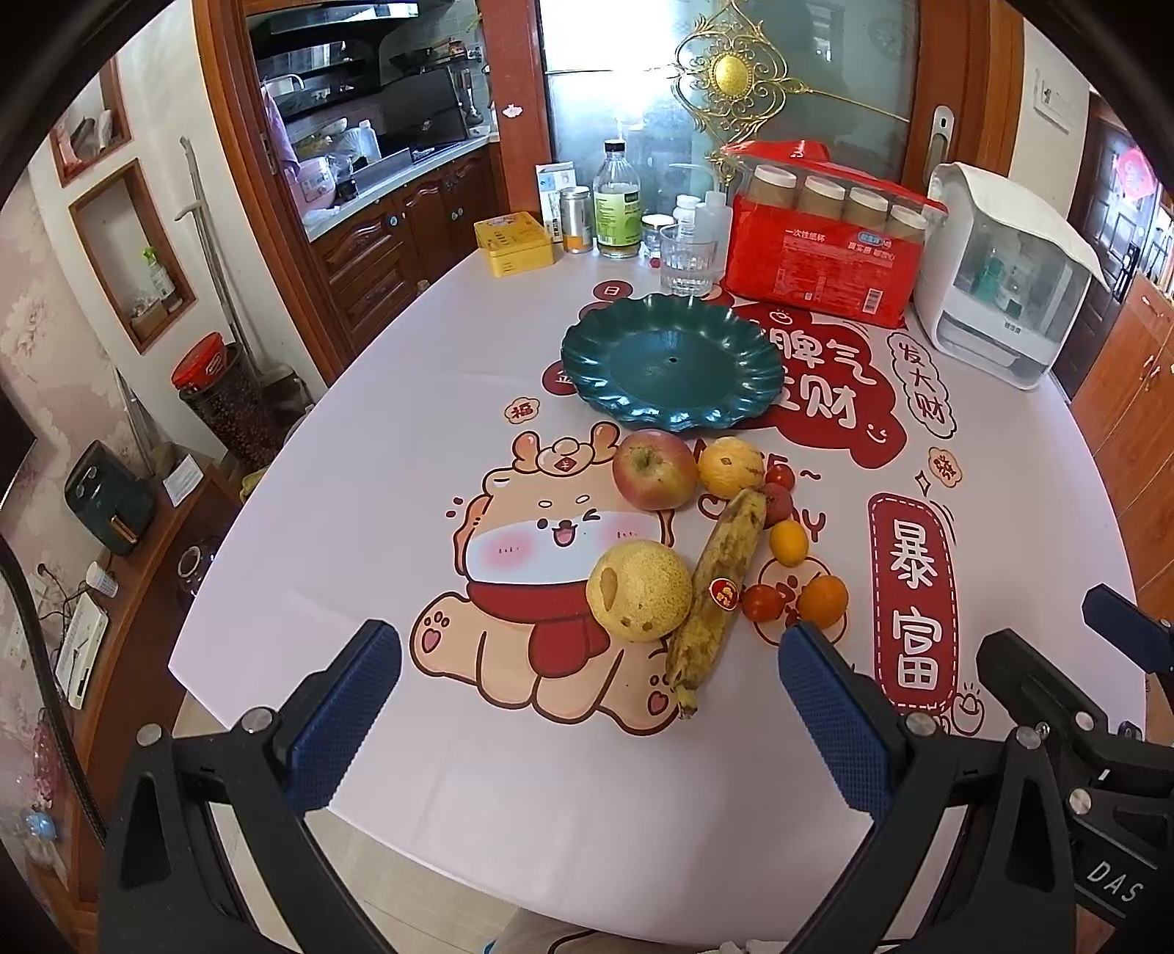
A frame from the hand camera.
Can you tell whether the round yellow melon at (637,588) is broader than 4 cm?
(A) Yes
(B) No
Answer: (A)
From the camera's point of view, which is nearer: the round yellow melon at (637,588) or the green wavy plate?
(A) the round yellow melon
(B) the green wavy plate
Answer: (A)
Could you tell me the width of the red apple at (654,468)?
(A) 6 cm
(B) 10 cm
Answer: (A)
